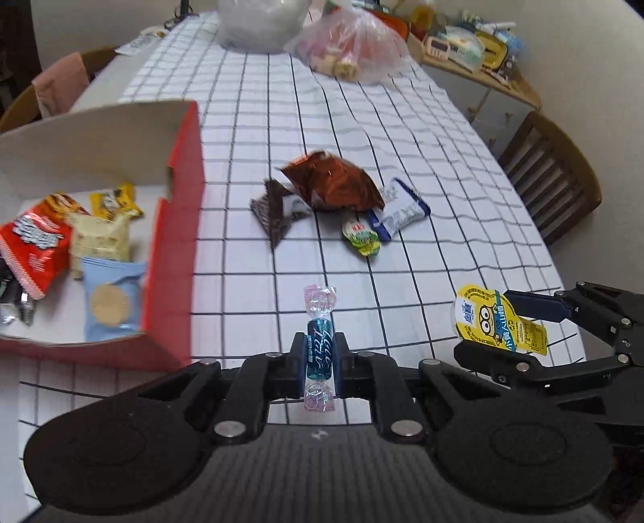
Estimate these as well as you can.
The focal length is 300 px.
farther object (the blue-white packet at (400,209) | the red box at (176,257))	the blue-white packet
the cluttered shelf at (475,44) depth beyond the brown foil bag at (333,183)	0.39 m
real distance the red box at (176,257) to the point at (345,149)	0.28 m
